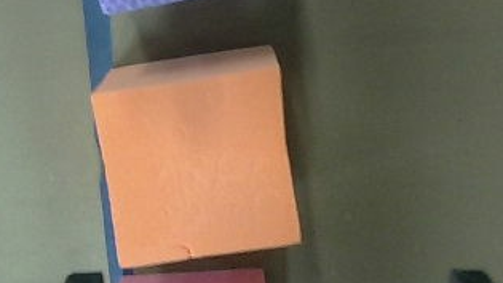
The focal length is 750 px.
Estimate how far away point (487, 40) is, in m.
0.29
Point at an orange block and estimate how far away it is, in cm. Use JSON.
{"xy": [190, 128], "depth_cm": 23.8}
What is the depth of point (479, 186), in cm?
30.1
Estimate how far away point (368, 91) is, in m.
0.29
